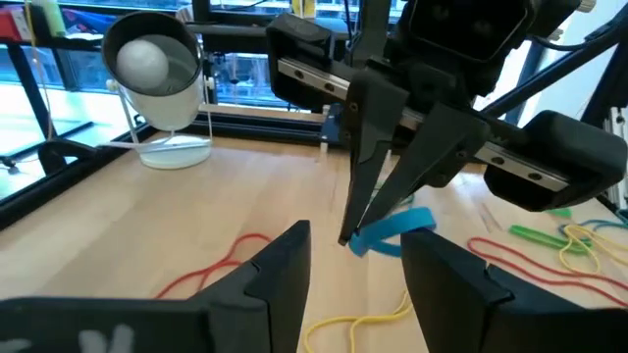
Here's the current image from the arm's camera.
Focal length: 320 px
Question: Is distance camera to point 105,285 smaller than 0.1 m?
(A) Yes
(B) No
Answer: B

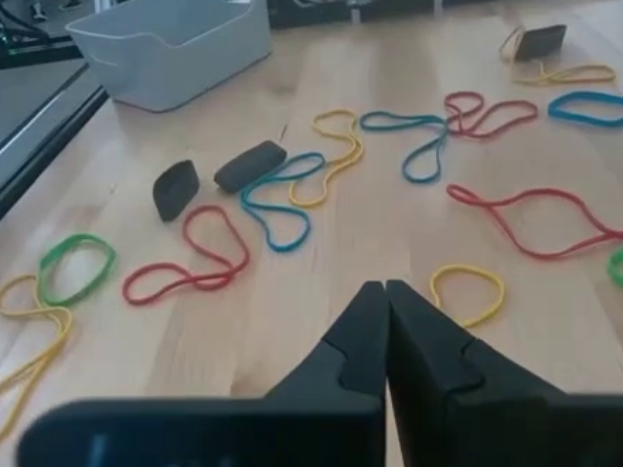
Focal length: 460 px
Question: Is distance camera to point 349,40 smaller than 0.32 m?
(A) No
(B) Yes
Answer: A

